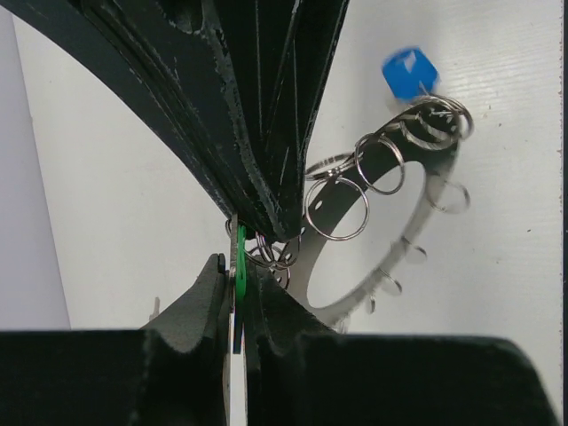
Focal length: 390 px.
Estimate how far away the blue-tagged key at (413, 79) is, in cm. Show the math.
Real size: about 4.5 cm
Opposite edges: (399, 51), (421, 95)
Apparent size = sqrt((421 - 399)^2 + (95 - 51)^2) = 49 px
Depth = focal length * real size / apparent size = 390 * 4.5 / 49 = 35.8 cm
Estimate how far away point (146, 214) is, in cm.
54.7
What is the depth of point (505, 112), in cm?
31.6
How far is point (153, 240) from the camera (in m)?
0.549
